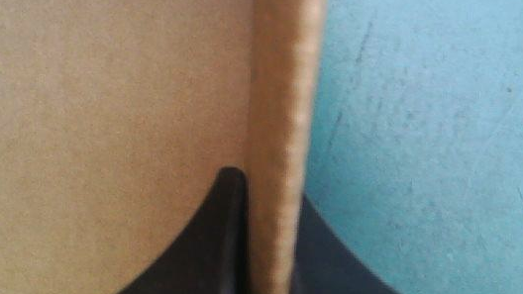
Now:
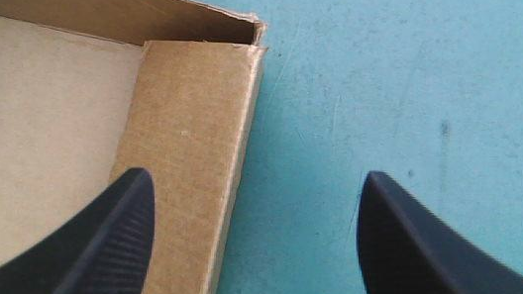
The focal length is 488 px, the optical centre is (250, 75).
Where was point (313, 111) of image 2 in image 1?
out of view
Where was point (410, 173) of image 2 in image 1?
out of view
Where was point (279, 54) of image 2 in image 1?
[510, 90]
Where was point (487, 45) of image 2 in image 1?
out of view
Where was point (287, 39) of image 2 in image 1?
out of view
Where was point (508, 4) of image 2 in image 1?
out of view
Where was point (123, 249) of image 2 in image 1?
on the gripper
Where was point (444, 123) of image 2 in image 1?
out of view
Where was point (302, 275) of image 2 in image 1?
out of view
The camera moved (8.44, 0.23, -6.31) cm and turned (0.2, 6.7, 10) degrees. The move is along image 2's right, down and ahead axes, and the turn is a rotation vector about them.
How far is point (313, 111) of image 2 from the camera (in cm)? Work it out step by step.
In image 1: out of view, so can't triangulate
Estimated depth ≈ 33.1 cm
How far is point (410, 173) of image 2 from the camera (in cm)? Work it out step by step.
In image 1: out of view, so can't triangulate
Estimated depth ≈ 32.3 cm
